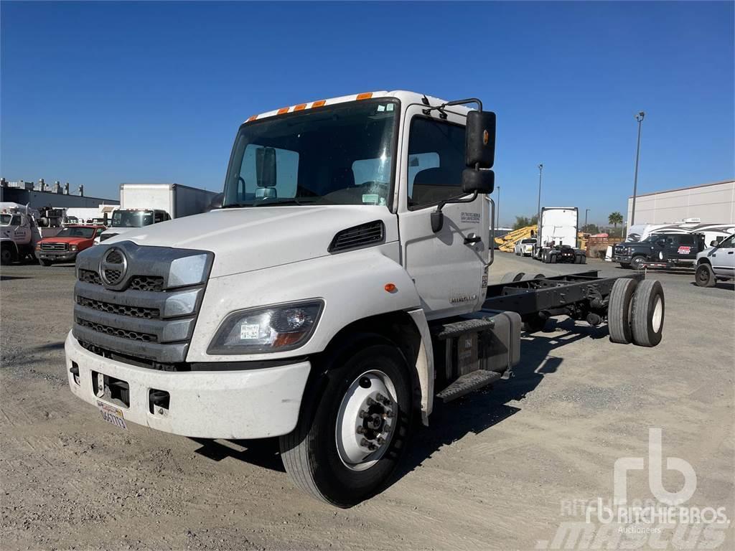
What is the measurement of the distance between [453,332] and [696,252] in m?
26.9

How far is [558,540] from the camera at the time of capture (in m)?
3.12

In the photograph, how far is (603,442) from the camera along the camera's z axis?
4590mm

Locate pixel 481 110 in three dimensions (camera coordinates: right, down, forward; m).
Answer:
(0.80, -1.15, 3.84)

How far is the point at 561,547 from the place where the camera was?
3055 millimetres

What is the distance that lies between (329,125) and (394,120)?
0.55 meters

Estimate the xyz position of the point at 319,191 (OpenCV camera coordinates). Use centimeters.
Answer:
(-36, -62, 409)

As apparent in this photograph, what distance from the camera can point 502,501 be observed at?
3.57 meters

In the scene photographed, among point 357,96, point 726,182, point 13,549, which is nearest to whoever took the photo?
point 13,549

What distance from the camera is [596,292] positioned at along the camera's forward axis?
8406 millimetres

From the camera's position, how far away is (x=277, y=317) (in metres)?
2.99

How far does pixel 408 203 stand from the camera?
4.01 meters

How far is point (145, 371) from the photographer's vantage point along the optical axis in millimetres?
3092

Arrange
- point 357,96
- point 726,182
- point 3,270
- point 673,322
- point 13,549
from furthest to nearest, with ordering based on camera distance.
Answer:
point 726,182 → point 3,270 → point 673,322 → point 357,96 → point 13,549

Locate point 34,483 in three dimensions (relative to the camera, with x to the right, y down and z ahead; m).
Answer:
(-2.23, 1.39, 3.67)

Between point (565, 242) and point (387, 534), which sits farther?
point (565, 242)

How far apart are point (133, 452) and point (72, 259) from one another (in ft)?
73.3

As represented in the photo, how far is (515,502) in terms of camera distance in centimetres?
357

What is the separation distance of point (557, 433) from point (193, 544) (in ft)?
10.4

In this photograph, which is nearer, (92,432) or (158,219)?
(92,432)

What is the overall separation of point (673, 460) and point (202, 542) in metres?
3.49

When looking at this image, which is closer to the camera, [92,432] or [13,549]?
[13,549]

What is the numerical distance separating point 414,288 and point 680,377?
15.2ft
